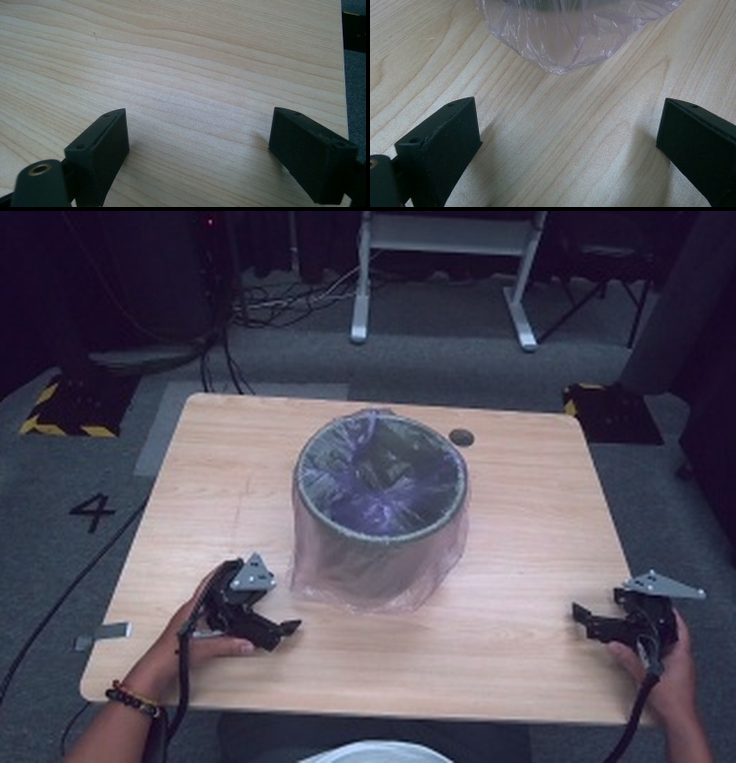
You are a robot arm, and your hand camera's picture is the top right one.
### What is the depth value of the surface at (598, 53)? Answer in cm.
It's 12.1 cm away.

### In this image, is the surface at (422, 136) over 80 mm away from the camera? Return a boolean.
False

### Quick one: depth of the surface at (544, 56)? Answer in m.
Roughly 0.119 m.

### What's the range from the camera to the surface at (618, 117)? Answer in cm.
Depth: 10.4 cm.

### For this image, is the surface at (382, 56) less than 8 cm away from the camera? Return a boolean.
False

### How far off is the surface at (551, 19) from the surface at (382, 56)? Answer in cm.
Best guess: 10.1 cm.

